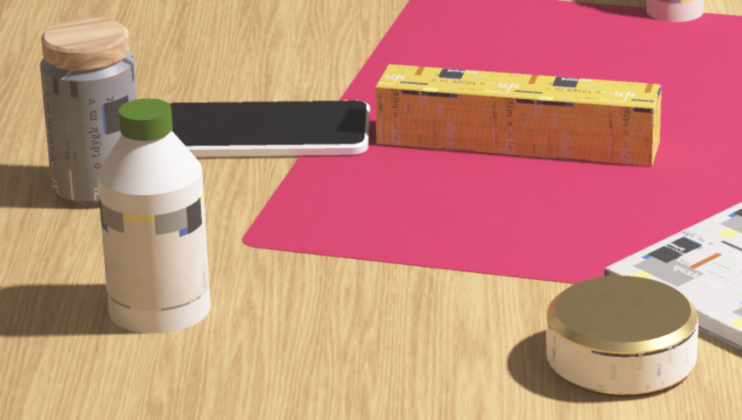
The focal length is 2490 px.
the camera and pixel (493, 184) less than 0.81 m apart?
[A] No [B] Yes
[A] No
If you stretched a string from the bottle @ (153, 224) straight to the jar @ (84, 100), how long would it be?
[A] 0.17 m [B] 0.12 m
[A] 0.17 m
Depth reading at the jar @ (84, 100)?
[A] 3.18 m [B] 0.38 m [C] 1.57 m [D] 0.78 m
[C] 1.57 m
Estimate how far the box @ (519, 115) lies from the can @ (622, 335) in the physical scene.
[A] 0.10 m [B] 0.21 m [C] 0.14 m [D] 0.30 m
[D] 0.30 m
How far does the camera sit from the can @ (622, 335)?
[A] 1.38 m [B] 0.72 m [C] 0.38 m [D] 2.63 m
[A] 1.38 m
